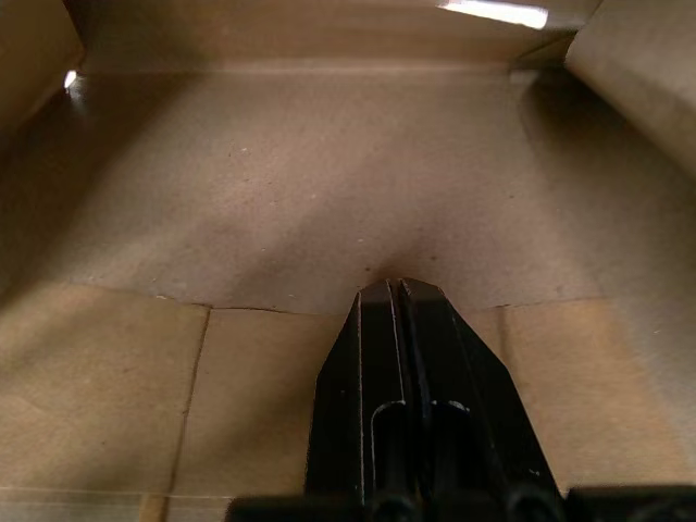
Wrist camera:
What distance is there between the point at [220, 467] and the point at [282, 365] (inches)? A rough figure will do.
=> 1 in.
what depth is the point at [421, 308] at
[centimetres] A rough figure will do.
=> 8 cm.
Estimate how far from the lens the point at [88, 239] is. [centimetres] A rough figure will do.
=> 12 cm.
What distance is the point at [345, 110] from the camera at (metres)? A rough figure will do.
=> 0.14 m.
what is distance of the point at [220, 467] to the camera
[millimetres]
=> 83 mm.
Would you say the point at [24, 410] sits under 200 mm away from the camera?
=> Yes.
